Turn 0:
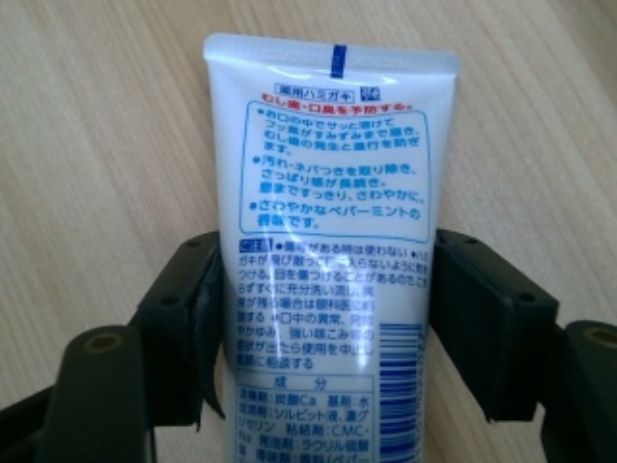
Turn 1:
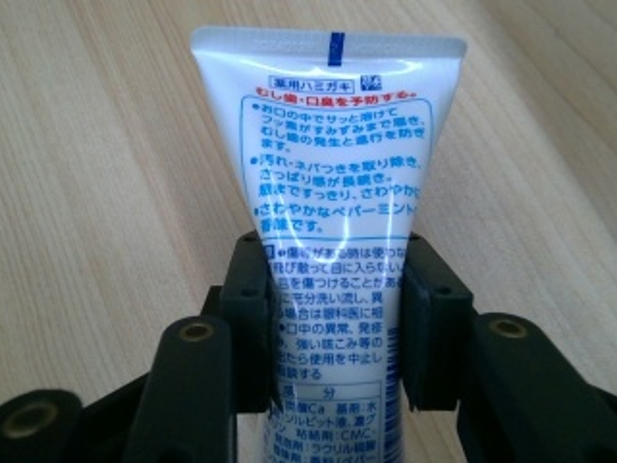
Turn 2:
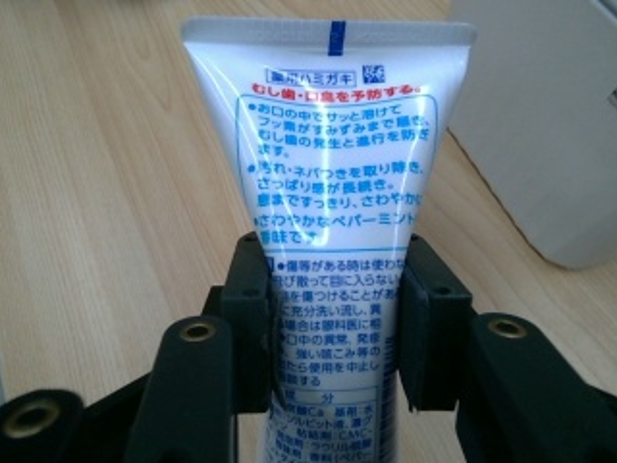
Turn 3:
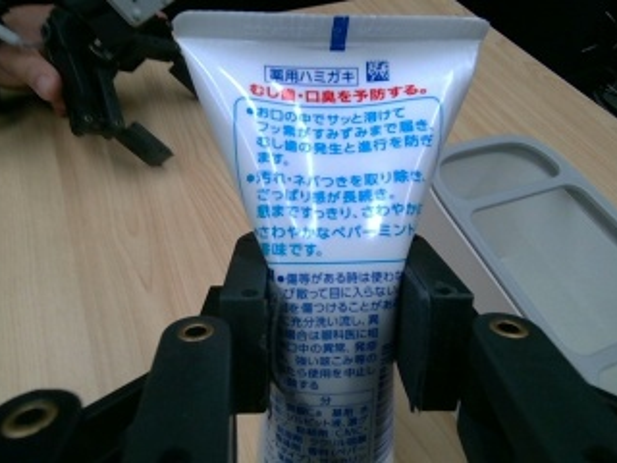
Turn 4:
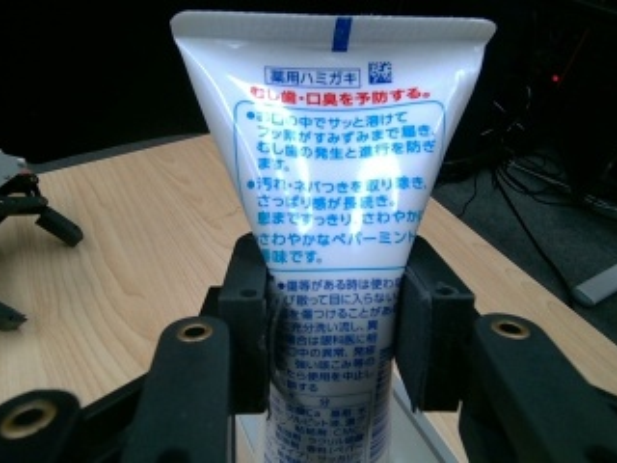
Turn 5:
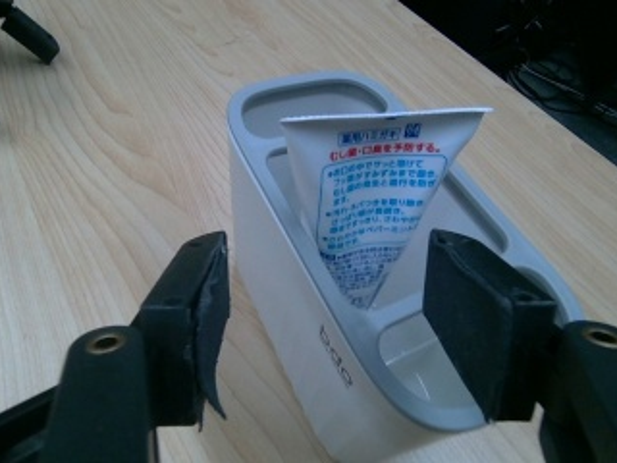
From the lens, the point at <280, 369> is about 8.8 in away.
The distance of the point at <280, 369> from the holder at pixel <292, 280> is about 3.7 in.
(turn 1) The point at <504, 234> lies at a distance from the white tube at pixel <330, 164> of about 3.3 in.
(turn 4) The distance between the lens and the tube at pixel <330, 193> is 3.1 in.
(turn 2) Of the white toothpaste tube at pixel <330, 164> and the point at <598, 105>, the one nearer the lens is the white toothpaste tube at pixel <330, 164>.
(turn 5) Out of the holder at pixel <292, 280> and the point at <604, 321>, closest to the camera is the holder at pixel <292, 280>.
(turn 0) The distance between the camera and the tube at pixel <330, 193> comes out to 3.1 in.
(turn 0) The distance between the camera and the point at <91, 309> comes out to 4.2 in.
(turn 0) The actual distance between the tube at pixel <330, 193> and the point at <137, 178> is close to 2.2 in.
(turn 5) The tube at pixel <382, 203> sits 4.4 in from the camera.
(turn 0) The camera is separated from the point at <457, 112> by 4.4 in.
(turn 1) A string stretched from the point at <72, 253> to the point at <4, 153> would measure 1.8 in.
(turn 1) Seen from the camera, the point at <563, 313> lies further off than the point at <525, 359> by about 2.8 in.
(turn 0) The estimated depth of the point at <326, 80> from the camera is 3.2 in.
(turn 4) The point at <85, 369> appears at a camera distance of 12.3 in.
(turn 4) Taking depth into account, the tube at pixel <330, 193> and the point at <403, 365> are 1.5 in apart.
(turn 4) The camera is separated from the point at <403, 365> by 3.3 in.
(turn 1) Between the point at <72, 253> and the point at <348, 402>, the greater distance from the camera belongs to the point at <72, 253>.
